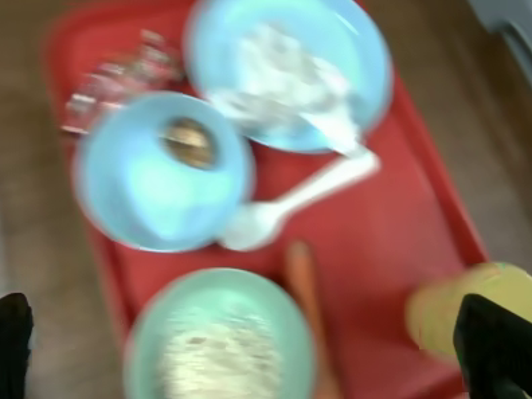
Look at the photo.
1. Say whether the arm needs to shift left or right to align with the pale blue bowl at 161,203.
left
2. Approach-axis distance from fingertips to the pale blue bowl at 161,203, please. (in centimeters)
roughly 22.6 centimeters
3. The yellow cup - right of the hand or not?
yes
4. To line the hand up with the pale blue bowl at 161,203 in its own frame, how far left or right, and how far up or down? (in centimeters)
6.8 centimeters to the left; 11.0 centimeters down
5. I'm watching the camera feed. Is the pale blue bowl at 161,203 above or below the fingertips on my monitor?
above
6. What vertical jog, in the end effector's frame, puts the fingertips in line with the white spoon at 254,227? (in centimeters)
12.7 centimeters down
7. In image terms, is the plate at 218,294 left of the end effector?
yes
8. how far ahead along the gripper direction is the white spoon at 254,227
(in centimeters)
roughly 21.8 centimeters
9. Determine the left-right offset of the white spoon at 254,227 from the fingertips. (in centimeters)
0.6 centimeters to the right
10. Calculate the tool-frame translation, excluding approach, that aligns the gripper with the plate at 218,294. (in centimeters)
2.1 centimeters to the left; 15.5 centimeters down
